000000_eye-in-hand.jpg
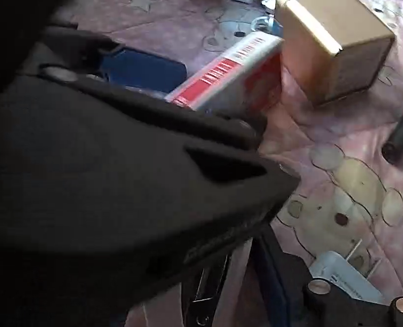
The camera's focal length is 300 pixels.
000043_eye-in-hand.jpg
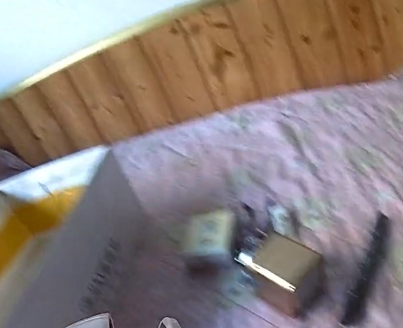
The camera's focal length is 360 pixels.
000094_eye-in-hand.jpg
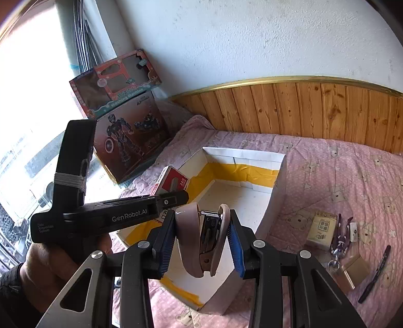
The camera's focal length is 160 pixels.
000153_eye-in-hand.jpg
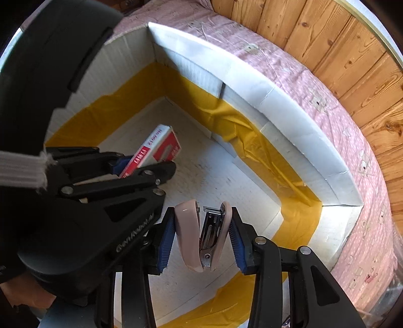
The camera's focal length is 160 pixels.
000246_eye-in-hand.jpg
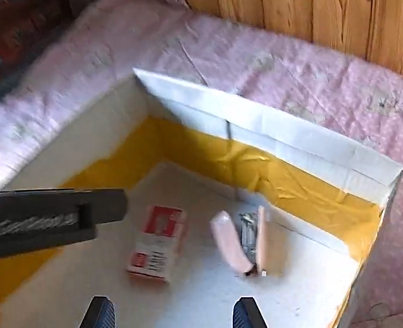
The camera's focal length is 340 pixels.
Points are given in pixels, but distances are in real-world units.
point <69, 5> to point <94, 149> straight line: 61.6 centimeters
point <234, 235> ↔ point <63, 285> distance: 16.5 centimeters
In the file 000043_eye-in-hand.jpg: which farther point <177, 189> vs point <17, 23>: point <17, 23>
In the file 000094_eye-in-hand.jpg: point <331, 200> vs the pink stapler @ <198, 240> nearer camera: the pink stapler @ <198, 240>
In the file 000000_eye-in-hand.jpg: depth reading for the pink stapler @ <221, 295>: 10.2 centimeters
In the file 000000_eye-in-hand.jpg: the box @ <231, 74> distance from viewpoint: 12.0 centimeters
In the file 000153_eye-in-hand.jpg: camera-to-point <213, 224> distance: 10.3 centimeters
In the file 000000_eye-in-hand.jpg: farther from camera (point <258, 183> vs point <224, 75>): point <224, 75>
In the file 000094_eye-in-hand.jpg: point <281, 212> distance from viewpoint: 31.6 centimeters
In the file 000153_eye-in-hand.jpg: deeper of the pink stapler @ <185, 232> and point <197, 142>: point <197, 142>
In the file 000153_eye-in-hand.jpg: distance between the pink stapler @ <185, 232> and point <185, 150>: 10.8 centimeters
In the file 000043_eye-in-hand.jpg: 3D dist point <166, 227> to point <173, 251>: 5.3 centimeters
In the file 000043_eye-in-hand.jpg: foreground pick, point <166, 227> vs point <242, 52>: point <166, 227>
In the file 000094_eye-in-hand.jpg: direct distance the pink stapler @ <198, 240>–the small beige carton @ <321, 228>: 27.0 centimeters
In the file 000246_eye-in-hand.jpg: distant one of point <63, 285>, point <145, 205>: point <145, 205>
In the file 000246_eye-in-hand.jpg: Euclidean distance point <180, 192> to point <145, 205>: 3.7 centimeters
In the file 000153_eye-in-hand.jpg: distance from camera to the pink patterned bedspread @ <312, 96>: 22.0 centimeters
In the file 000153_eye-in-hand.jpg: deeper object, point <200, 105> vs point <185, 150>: point <185, 150>
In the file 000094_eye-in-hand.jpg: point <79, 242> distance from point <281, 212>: 36.3 centimeters
